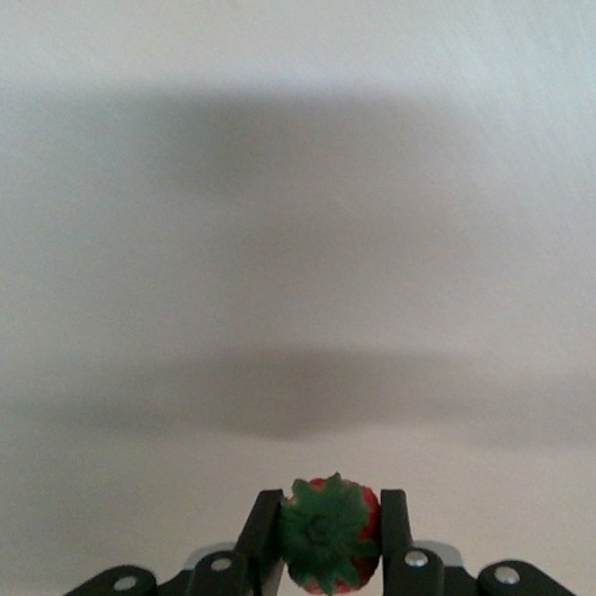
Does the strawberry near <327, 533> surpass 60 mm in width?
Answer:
No
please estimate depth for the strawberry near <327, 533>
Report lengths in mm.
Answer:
The strawberry near <327, 533> sits about 135 mm away.
